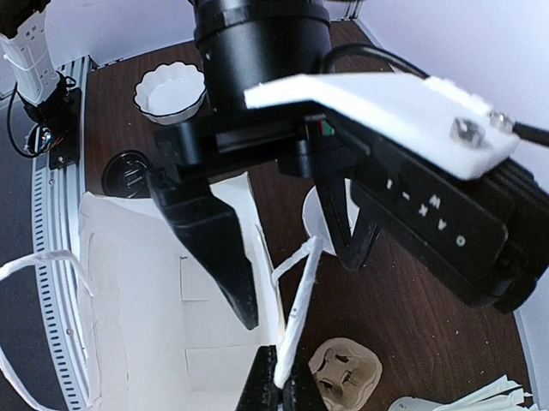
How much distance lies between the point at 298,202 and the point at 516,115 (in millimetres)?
429

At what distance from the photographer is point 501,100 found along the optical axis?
402 millimetres

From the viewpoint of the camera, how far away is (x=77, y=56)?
0.540 meters

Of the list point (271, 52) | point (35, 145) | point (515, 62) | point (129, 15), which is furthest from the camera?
point (129, 15)

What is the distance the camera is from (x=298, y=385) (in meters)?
0.066

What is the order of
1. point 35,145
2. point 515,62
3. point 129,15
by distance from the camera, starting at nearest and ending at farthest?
point 515,62
point 35,145
point 129,15

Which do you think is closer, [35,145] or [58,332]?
[58,332]

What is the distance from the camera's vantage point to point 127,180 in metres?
0.423

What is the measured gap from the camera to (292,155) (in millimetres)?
113

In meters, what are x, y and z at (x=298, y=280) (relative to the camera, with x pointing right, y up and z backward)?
(0.029, -0.115, -0.423)

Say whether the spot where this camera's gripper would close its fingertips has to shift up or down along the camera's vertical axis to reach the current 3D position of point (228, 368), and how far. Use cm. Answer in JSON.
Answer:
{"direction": "down", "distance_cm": 18.2}

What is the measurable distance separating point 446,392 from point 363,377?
7.60 inches

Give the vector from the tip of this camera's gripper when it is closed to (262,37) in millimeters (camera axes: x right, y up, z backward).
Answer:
(-7, 115, -3)

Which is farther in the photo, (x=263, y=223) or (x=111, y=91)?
(x=111, y=91)

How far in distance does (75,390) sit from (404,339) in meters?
0.542

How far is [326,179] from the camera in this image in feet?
0.556

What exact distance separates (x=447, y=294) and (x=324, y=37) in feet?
1.622

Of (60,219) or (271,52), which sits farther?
(60,219)

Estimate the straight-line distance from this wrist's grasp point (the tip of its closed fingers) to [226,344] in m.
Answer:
0.331

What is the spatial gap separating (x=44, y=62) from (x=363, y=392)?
2.188 feet

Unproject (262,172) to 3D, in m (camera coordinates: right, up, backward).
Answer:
(-0.026, 0.051, -0.483)

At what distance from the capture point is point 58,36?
464 millimetres

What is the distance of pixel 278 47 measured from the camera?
96mm

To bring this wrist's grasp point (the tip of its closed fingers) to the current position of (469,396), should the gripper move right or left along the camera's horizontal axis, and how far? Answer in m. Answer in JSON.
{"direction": "right", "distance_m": 0.217}

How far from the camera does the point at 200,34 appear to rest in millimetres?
103

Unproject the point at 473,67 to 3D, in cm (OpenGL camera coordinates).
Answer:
(37.8, 26.4, -43.3)

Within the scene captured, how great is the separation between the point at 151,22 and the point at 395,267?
738 millimetres
